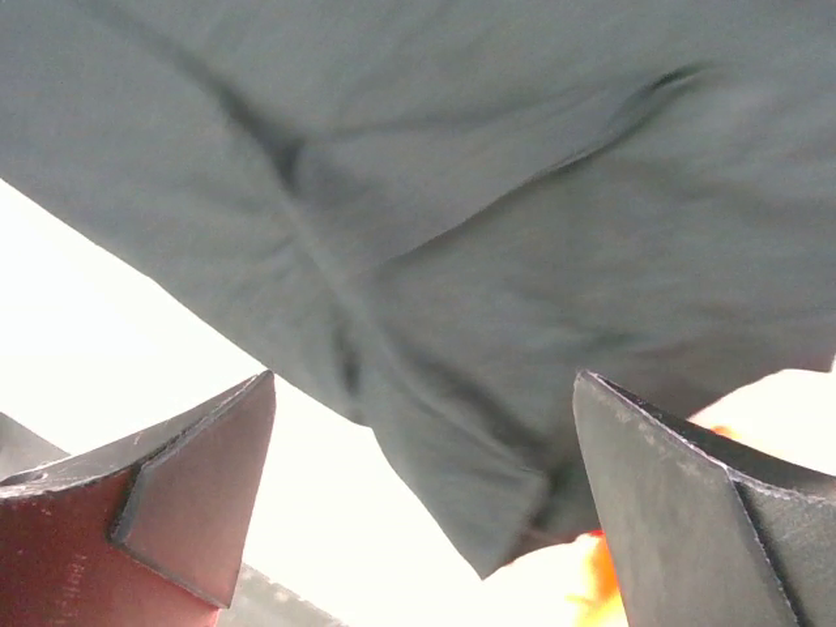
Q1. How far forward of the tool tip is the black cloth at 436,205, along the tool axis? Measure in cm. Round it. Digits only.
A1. 10

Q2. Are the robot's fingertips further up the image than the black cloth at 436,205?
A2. No

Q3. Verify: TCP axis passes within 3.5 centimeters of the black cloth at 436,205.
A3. Yes

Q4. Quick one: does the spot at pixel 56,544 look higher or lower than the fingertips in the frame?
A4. Lower

